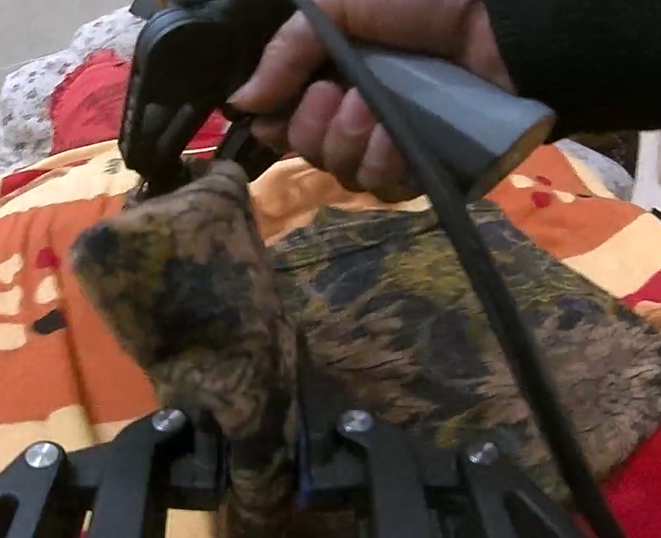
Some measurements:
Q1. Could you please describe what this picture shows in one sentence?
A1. A hand holds a grey handle above a bed-like surface with a colourful blanket, while a black gripper is at a dark, leafy-patterned piece of fabric.

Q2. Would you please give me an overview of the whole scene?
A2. A dark fabric with a brown, green and yellow leafy pattern lies on an orange, cream and red blanket, with part of it raised at the black jaws of a gripper. Above it, a hand in a dark sleeve grips a grey handle, and a black cable crosses the view. Behind them are a red item and some pale fabric with a small pattern.

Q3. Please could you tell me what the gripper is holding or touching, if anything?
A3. A dark, leafy-patterned fabric

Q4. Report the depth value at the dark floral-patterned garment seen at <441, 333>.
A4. Around 25.8 centimetres.

